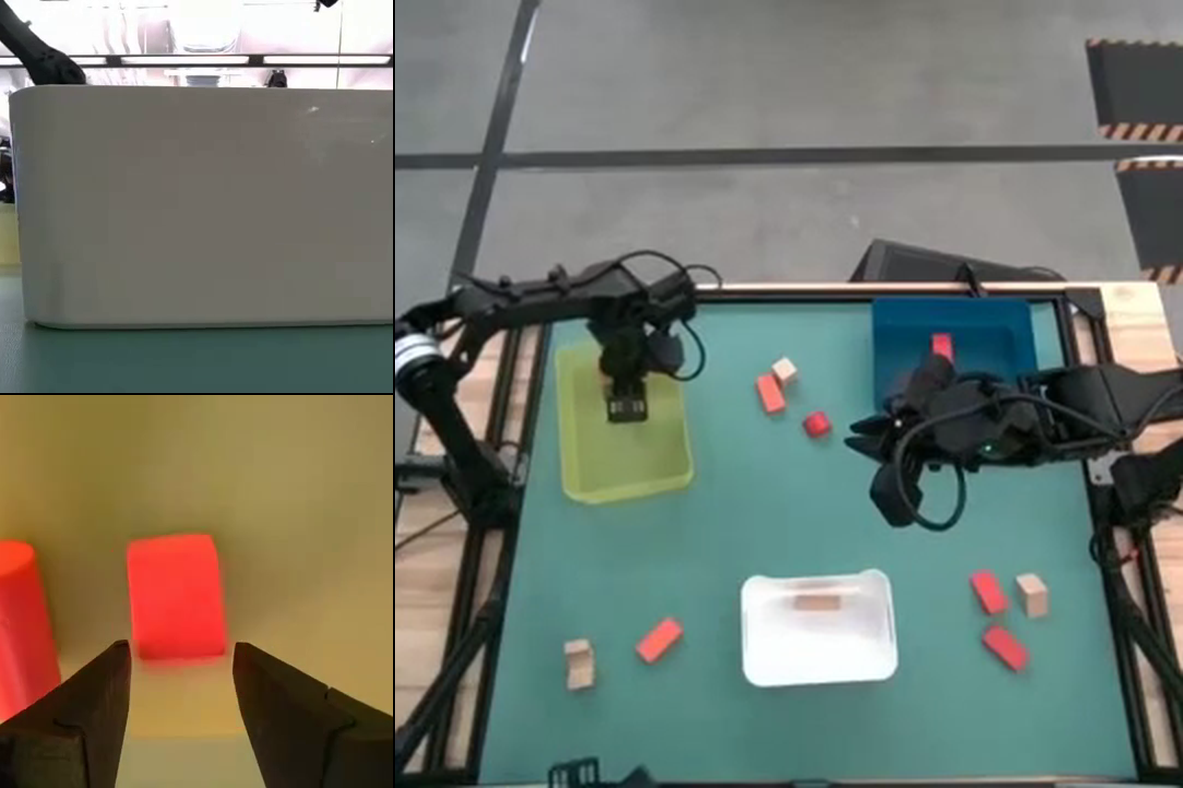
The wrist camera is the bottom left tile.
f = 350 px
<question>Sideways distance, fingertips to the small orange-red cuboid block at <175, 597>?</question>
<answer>0.3 centimetres to the left</answer>
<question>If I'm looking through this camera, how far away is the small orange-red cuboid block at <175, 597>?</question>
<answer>around 10.3 centimetres</answer>
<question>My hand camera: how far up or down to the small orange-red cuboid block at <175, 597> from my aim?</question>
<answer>1.9 centimetres up</answer>
